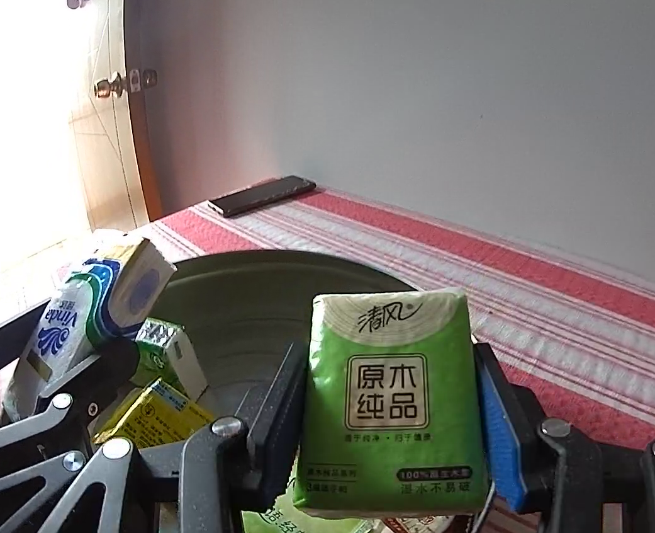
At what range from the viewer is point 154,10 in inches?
29.76

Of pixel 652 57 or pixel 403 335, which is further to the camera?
pixel 652 57

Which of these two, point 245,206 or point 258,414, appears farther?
point 245,206

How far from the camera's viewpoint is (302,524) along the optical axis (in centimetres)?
13.5

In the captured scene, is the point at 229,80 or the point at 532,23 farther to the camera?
the point at 229,80

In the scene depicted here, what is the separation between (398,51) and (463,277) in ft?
0.942

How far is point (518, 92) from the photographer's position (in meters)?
0.341

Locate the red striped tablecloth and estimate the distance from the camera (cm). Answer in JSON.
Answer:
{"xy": [635, 322], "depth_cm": 25.7}

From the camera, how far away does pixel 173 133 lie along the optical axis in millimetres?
886

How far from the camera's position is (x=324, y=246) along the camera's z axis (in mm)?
424

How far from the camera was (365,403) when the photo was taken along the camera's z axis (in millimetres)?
95

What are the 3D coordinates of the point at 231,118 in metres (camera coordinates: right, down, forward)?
(-0.196, -0.283, 0.703)

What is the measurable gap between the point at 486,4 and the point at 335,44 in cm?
22.4

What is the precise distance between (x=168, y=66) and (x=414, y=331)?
0.948 m

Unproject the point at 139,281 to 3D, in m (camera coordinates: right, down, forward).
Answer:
(-0.079, 0.007, 0.149)

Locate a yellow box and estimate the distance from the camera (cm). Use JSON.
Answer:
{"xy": [156, 414], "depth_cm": 17.9}

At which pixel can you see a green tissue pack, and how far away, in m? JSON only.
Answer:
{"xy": [390, 397], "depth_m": 0.094}

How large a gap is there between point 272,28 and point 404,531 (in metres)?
0.654

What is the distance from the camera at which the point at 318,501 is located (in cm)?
8.3

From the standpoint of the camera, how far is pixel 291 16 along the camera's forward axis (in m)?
0.505
